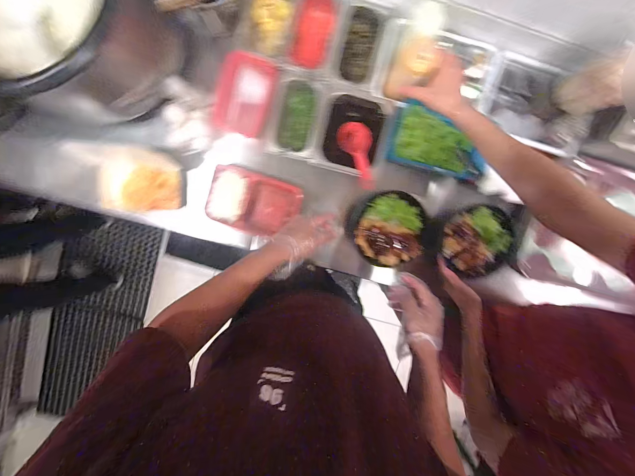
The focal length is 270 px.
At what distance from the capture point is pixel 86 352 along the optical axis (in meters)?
1.659

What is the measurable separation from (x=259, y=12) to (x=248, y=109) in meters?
0.215

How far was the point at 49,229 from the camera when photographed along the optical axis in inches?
53.36

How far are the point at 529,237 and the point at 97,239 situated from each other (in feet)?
6.328

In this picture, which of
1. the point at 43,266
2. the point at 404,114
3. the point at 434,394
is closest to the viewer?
the point at 434,394

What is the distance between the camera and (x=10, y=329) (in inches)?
57.21

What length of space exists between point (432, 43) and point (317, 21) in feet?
0.792

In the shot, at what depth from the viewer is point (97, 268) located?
1.529 metres

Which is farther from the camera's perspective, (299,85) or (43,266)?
(43,266)

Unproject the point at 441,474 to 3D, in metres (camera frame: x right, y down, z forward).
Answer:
(0.194, 0.371, 0.420)

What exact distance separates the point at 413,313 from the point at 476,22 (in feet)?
2.057

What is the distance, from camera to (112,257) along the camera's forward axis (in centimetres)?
153.1

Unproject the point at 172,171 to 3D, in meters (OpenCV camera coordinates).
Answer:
(-0.355, -0.164, 0.654)

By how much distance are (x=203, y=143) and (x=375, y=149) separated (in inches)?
15.86

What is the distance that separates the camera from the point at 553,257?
31.90 inches

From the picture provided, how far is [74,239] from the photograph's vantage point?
57.07 inches

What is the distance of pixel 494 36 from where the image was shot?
570mm

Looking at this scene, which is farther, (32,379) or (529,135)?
(32,379)

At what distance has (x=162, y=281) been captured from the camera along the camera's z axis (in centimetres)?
160.5

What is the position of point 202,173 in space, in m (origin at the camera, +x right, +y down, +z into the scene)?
(-0.312, -0.174, 0.724)

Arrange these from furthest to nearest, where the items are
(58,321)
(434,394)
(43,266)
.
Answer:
(58,321), (43,266), (434,394)

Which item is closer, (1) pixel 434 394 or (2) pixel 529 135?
(1) pixel 434 394

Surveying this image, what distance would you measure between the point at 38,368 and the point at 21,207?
3.474 feet
